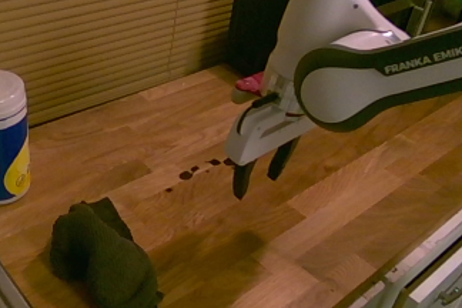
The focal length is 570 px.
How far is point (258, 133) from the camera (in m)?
0.764
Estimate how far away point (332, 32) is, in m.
0.701
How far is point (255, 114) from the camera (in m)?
0.760
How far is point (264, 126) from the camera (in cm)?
76.4
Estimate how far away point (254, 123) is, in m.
0.753
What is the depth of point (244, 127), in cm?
76.0
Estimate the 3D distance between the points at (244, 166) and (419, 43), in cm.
33.3
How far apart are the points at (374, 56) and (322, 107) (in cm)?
7.7
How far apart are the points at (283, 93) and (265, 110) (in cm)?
3.2
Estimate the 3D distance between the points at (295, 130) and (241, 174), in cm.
10.3
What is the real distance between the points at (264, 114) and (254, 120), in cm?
1.9
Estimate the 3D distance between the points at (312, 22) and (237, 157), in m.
0.207
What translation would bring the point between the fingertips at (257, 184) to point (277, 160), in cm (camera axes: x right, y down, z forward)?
3.3, -3.8, 0.6
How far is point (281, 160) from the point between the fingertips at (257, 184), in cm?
5.5
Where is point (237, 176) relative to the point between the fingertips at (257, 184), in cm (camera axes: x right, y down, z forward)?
-4.0, -1.9, -5.0
